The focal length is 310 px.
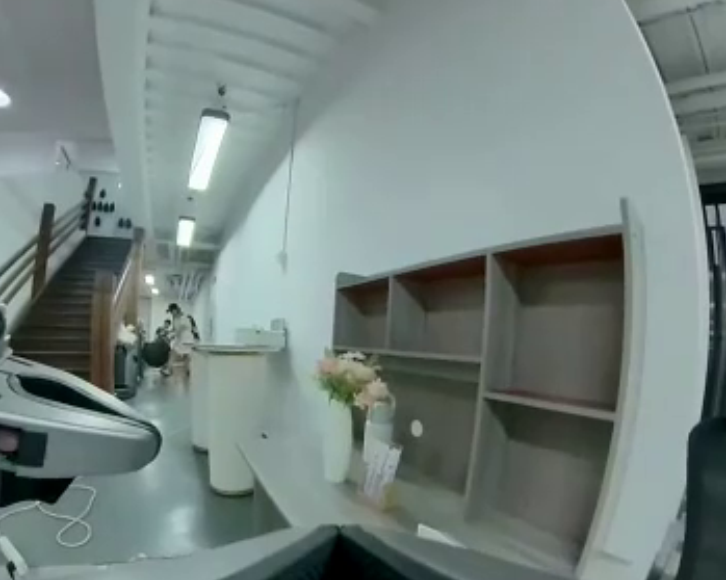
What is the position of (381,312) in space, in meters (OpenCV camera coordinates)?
(0.064, 0.075, 1.067)

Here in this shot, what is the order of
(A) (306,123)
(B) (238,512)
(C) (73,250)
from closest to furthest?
(B) (238,512) < (A) (306,123) < (C) (73,250)

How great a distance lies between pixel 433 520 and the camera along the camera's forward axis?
1.686 feet

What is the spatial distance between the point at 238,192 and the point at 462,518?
13.427ft

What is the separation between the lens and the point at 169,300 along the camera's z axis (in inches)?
183.92

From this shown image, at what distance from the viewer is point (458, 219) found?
0.868m

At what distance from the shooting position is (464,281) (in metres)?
0.806

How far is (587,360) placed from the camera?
1.698 feet

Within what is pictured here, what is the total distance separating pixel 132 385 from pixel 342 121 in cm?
393.6

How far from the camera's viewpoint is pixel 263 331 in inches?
58.55

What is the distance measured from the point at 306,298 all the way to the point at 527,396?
1.289 metres

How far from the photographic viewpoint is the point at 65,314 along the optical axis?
10.169ft

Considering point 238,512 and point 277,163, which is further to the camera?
point 277,163

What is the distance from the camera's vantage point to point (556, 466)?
50.7cm

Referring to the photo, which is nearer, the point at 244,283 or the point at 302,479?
the point at 302,479

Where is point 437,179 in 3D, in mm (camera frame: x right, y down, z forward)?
(223, -335, 960)

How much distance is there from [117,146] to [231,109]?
42.86 inches

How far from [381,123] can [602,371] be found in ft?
3.897

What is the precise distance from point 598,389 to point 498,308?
242 millimetres

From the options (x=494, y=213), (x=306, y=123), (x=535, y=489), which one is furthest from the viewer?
(x=306, y=123)

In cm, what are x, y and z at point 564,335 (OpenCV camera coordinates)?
(39.7, 7.2, 56.6)

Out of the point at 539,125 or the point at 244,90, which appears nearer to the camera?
the point at 539,125

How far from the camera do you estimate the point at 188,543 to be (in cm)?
81.7
